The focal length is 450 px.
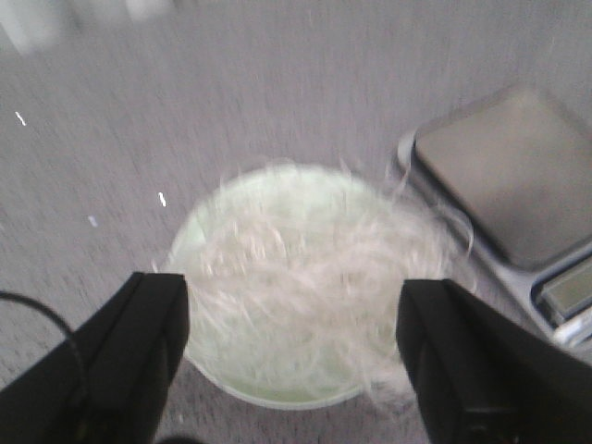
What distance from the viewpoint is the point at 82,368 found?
73 millimetres

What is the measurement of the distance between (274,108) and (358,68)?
0.104 metres

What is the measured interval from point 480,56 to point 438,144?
0.170 metres

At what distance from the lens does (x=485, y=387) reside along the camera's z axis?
0.246ft

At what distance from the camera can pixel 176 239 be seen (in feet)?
1.228

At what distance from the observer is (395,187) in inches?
15.54

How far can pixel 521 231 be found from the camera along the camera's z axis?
1.092ft

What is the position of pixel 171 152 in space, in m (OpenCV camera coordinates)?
(-0.117, -0.046, 0.424)

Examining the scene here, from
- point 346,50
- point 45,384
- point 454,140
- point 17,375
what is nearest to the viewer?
point 45,384

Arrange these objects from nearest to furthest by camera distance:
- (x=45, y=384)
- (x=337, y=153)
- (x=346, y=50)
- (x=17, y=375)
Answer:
(x=45, y=384) < (x=17, y=375) < (x=337, y=153) < (x=346, y=50)

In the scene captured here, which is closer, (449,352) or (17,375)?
(449,352)

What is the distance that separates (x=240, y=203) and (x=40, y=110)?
24.3 centimetres

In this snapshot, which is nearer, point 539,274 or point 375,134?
point 539,274

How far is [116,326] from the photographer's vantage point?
86 millimetres

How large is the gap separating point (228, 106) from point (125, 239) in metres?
0.165

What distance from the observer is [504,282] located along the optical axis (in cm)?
33.0

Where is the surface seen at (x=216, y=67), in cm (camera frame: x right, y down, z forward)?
(-8.5, -14.4, 48.7)

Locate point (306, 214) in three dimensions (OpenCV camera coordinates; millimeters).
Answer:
(8, 11, 378)

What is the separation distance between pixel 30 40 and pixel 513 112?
504 mm

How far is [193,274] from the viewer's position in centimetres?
34.5

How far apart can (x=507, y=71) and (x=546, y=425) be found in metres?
0.471

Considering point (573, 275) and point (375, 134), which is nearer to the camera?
point (573, 275)

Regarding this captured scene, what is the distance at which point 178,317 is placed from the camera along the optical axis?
0.321ft
